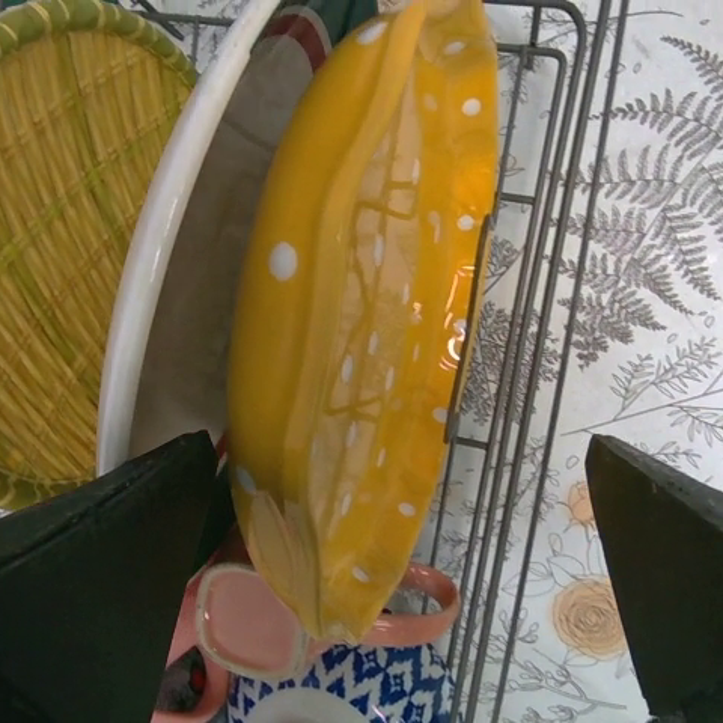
The blue-and-white patterned bowl at x=357, y=686 is on the left or the right of the end effector?
Left.
Say how far the tool tip is from the lime-green woven-look plate at x=11, y=243.
Approx. 15.0 centimetres.
